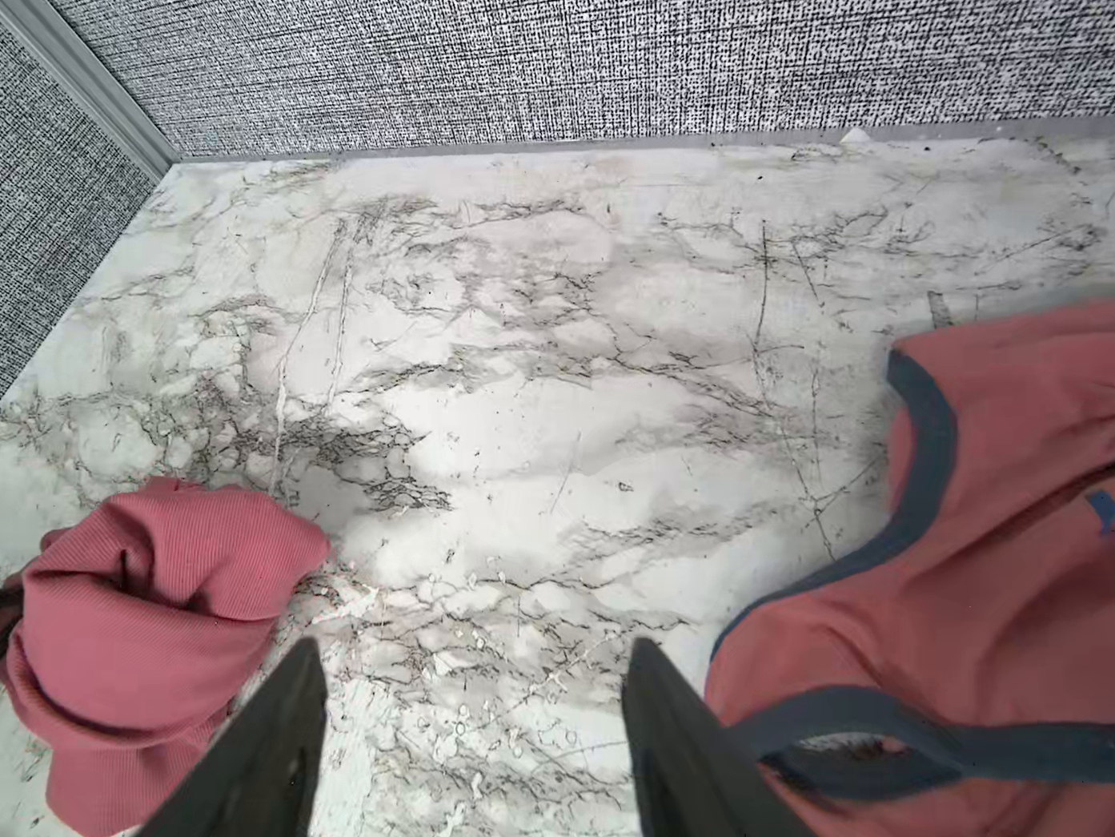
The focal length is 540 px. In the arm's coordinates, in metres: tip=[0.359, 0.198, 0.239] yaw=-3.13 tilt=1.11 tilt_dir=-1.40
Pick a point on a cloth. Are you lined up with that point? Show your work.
Cloth: pixel (160, 587)
Spot straight below the gripper: (610, 734)
Error right in the picture: about -0.230 m
Error up in the picture: about 0.067 m
Picture right, in the arm's axes = (cos(yaw), sin(yaw)) = (cos(-3.13), sin(-3.13)) = (-1.000, -0.012)
Picture up, in the arm's axes = (-sin(yaw), cos(yaw)) = (0.012, -1.000)
Move = error right * picture right + error up * picture up = -0.230 * (-1.000, -0.012) + 0.067 * (0.012, -1.000) = (0.231, -0.064) m
Target = tip + move = (0.359, 0.198) + (0.231, -0.064) = (0.590, 0.134) m
Distance to move = sqrt(0.231^2 + (-0.064)^2) = 0.240 m
Lined up (within 0.02 m)? 0.240 >= 0.02, so no
